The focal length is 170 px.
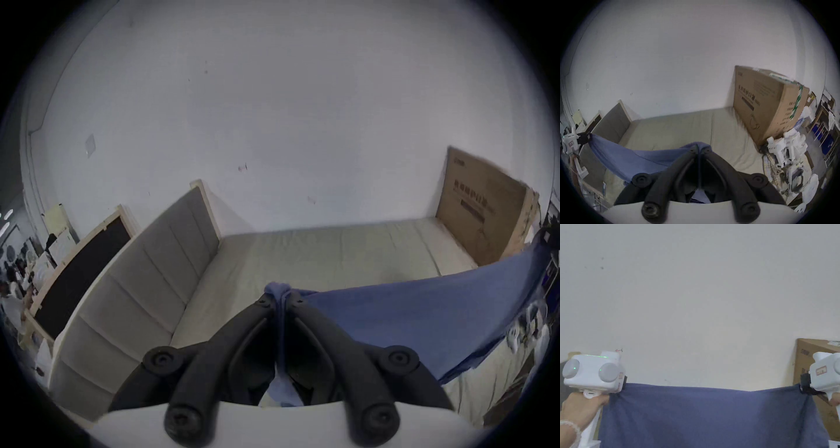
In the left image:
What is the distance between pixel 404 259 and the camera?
619 millimetres

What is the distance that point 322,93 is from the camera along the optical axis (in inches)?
22.61

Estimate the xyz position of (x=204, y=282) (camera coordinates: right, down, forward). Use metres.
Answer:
(-0.359, 0.273, 0.707)

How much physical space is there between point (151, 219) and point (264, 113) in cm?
108.3

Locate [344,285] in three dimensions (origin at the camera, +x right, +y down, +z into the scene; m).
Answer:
(0.253, 0.235, 0.588)

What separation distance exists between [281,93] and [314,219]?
684 millimetres

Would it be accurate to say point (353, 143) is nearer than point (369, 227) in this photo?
Yes

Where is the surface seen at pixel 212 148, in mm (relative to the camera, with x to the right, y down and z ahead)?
(-352, -393, 748)

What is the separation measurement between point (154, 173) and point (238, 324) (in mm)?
1149

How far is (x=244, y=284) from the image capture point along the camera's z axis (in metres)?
0.673

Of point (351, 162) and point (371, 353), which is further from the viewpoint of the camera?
point (351, 162)

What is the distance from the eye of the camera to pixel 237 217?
3.145 ft

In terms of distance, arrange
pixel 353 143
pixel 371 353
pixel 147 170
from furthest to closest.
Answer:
pixel 147 170 → pixel 353 143 → pixel 371 353

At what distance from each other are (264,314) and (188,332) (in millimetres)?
638

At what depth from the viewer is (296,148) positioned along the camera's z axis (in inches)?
28.81

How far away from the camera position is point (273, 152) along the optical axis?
750mm

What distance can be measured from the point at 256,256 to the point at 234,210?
12.20 inches

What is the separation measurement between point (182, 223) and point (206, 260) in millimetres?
245

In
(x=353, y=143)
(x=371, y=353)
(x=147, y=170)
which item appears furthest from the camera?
(x=147, y=170)

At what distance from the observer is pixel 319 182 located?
2.673ft

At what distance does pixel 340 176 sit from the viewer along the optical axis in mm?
786

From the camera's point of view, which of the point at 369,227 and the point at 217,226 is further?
the point at 217,226

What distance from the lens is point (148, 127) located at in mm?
661
